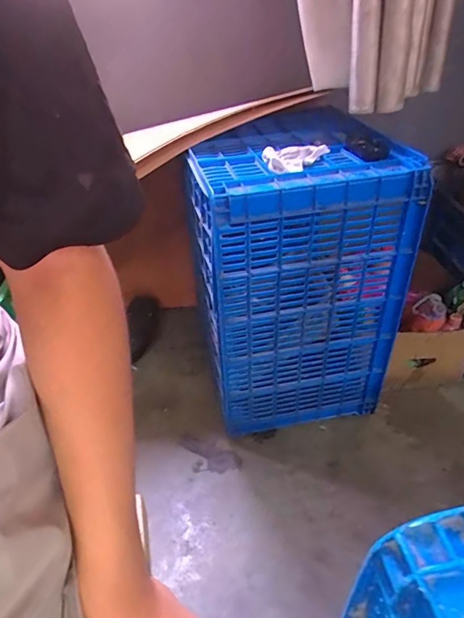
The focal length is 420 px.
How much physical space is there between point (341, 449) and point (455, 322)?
0.444 m

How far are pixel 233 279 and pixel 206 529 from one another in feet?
1.779

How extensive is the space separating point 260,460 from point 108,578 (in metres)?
0.801

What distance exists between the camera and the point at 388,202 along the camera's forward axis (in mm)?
770

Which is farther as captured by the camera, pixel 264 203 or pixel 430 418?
pixel 430 418

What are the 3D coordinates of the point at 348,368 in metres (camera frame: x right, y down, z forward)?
(0.280, 0.143, 1.012)

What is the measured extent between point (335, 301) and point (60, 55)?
743mm

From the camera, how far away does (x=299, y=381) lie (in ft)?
3.307

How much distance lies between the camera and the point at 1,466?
0.259 meters

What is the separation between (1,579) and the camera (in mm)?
234

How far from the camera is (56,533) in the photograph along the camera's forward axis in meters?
0.270

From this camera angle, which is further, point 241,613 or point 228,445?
point 228,445

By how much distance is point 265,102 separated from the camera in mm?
838

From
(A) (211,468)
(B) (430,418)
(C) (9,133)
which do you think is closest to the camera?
(C) (9,133)

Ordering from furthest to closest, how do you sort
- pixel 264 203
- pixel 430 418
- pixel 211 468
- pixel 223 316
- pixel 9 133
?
pixel 430 418
pixel 211 468
pixel 223 316
pixel 264 203
pixel 9 133

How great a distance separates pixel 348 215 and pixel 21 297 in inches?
24.25

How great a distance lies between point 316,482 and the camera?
1.001 meters

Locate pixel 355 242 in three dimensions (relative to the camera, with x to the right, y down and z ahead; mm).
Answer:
(235, -127, 798)

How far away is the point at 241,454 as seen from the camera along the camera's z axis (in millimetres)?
1054

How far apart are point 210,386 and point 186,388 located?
0.256 feet

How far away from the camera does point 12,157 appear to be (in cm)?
19.6

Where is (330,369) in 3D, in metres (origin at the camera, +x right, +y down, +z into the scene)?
(0.236, 0.146, 1.005)

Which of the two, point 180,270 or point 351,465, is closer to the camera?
point 351,465
